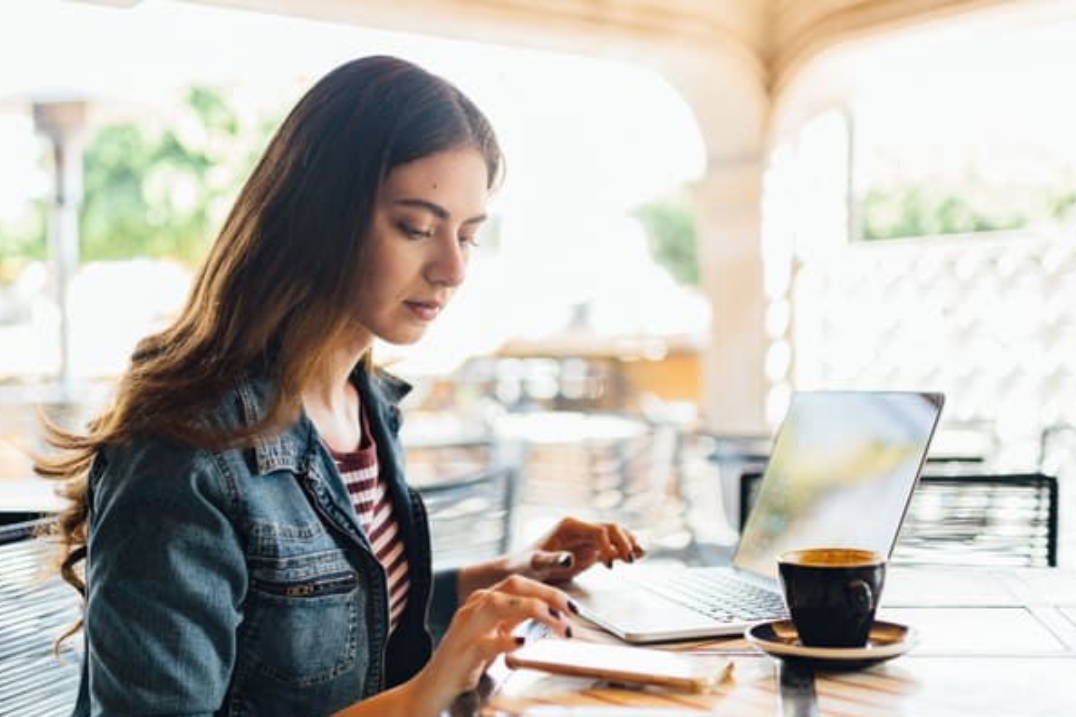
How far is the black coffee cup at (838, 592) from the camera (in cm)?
104.5
